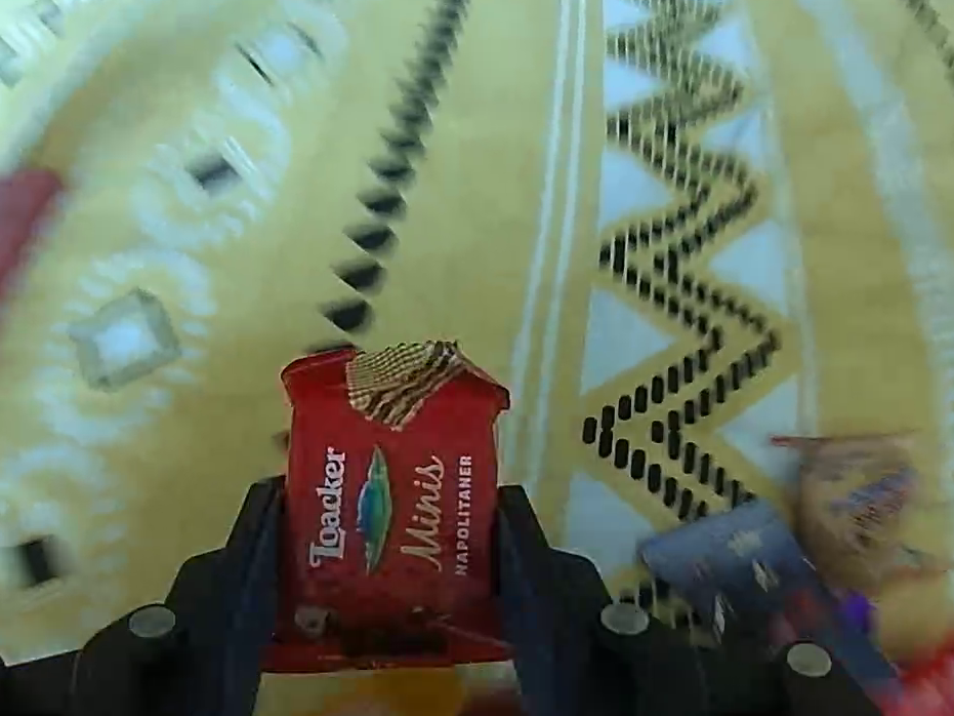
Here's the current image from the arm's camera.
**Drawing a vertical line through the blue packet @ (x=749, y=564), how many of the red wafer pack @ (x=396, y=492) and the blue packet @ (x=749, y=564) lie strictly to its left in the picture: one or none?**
One

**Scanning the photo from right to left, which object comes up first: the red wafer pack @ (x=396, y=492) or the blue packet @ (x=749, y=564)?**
The blue packet

